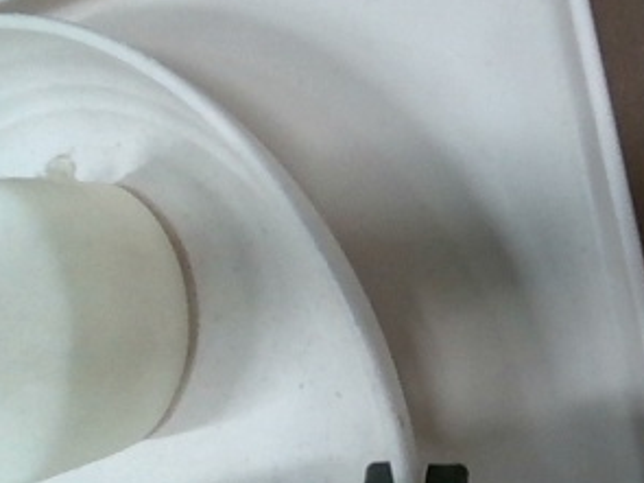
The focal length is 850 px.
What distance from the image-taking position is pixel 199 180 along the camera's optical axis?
196mm

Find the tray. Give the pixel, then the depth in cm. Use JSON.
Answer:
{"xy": [533, 224], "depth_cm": 15.6}

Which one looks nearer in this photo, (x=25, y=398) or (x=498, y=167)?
(x=498, y=167)

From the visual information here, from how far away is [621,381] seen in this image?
0.501 feet

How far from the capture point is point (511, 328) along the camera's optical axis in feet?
0.53

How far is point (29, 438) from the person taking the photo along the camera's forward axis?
18.1 centimetres

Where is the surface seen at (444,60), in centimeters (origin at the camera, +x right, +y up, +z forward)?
(2.3, 3.5, 16.0)

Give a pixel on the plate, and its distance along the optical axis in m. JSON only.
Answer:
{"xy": [295, 398], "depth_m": 0.190}

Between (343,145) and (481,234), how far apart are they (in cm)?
3.4

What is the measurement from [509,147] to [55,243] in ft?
0.31

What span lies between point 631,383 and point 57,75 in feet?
0.46

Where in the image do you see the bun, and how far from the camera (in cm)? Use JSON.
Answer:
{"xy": [55, 333], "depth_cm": 17.9}

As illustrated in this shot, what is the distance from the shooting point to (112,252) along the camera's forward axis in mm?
191

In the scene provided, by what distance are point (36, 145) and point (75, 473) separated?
83 mm

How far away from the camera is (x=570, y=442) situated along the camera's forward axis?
0.16 m

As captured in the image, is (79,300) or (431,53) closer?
(431,53)

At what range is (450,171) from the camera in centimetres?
16.2

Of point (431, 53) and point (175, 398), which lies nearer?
point (431, 53)

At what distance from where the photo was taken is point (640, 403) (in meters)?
0.15

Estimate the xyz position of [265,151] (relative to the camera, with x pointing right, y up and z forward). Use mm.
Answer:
(-11, 18, 169)
